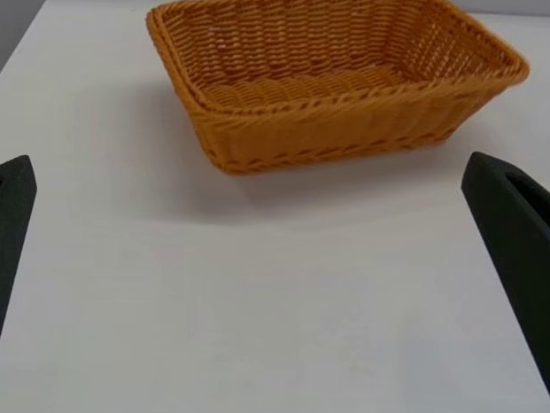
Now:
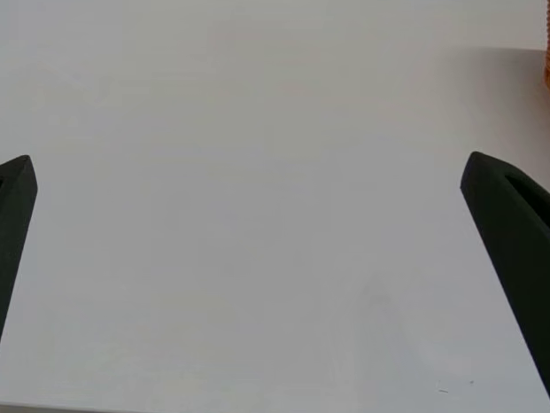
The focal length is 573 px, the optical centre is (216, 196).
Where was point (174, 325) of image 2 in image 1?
[169, 395]
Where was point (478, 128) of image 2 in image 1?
[450, 200]
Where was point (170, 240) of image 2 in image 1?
[166, 313]
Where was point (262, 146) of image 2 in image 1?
[251, 220]
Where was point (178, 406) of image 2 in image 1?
out of view
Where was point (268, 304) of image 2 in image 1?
[256, 373]
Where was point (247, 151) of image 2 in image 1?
[237, 225]
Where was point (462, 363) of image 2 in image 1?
out of view
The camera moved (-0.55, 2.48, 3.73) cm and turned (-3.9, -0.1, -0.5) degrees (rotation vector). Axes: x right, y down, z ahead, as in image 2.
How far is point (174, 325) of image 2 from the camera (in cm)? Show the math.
Same point in image 1: (169, 395)
Lens distortion: small
Corrected for the turn = (169, 395) rotated by (3.9, 0.1, 0.5) degrees = (169, 352)
Disparity in y = 352 - 325 = 27 px
Pixels from centre = 352 - 196 = 156 px
Depth = (focal length * move down - pixels from centre * move ahead) / disparity = (573 * 2.48 - 156 * 3.73) / 27 = (1421.04 - 581.88) / 27 = 839.16 / 27 = 31.1 cm
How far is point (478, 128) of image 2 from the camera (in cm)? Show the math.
Same point in image 1: (450, 200)
Lens distortion: small
Corrected for the turn = (450, 200) rotated by (3.9, 0.1, 0.5) degrees = (452, 163)
Disparity in y = 163 - 128 = 35 px
Pixels from centre = 163 - 196 = -33 px
Depth = (focal length * move down - pixels from centre * move ahead) / disparity = (573 * 2.48 - (-33) * 3.73) / 35 = (1421.04 - (-123.09)) / 35 = 1544.13 / 35 = 44.1 cm
